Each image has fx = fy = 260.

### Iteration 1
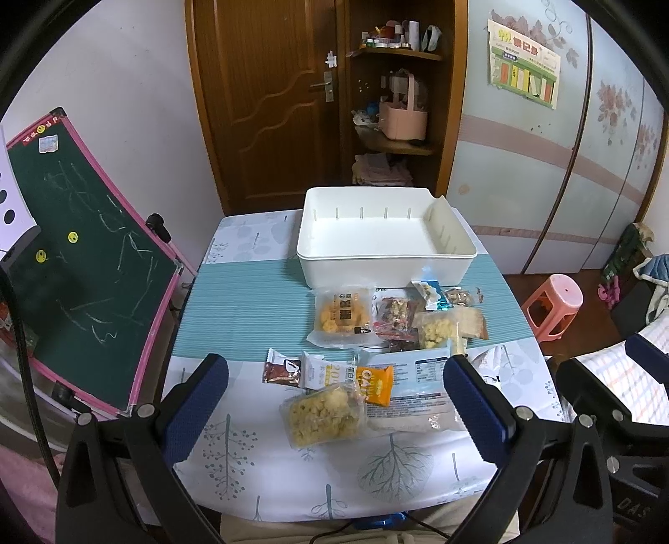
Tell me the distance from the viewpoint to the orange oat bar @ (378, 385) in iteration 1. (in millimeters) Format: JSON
{"result_mm": 282}

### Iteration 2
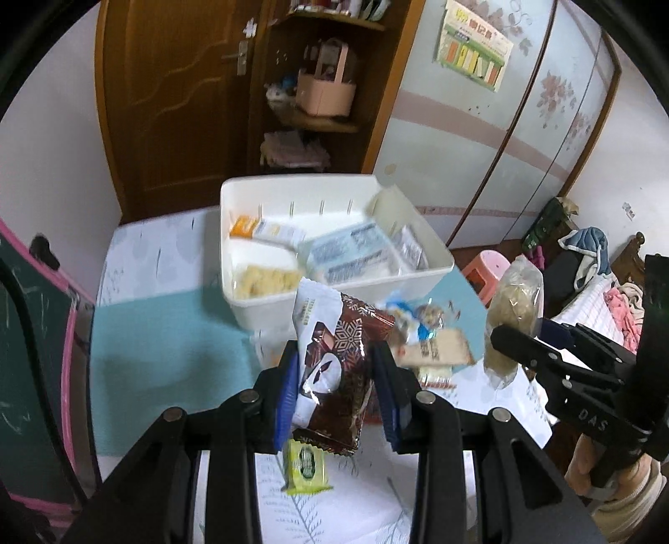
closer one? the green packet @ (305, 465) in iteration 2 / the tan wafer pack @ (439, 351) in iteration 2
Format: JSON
{"result": "green packet"}
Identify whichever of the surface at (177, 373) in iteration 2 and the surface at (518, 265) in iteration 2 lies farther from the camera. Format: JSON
{"result": "surface at (177, 373) in iteration 2"}

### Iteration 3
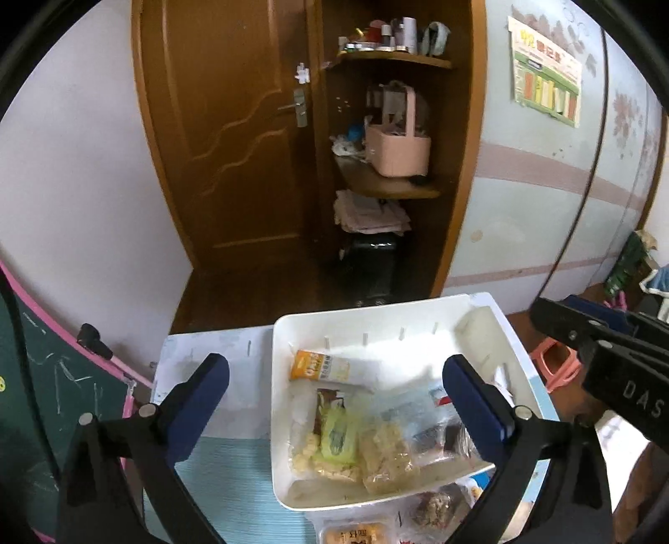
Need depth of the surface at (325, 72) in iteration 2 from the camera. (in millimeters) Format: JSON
{"result_mm": 771}
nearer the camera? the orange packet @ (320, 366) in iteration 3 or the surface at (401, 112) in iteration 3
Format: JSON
{"result": "orange packet @ (320, 366) in iteration 3"}
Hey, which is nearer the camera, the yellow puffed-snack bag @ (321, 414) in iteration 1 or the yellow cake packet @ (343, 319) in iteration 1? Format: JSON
{"result": "yellow puffed-snack bag"}
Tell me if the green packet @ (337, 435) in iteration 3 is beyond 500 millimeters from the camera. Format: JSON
{"result": false}
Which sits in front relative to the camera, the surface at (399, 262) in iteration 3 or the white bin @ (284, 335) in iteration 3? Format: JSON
{"result": "white bin @ (284, 335) in iteration 3"}
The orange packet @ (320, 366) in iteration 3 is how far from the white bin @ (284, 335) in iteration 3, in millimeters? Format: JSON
{"result_mm": 68}
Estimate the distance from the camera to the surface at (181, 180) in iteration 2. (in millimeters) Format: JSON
{"result_mm": 1225}
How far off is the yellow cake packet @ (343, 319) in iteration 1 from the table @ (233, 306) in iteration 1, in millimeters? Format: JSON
{"result_mm": 212}
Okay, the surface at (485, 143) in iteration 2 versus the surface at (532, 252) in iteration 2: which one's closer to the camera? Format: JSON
{"result": "surface at (485, 143) in iteration 2"}
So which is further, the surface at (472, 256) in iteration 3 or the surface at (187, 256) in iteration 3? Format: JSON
{"result": "surface at (187, 256) in iteration 3"}
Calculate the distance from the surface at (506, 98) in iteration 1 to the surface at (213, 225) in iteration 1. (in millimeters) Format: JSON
{"result_mm": 1784}
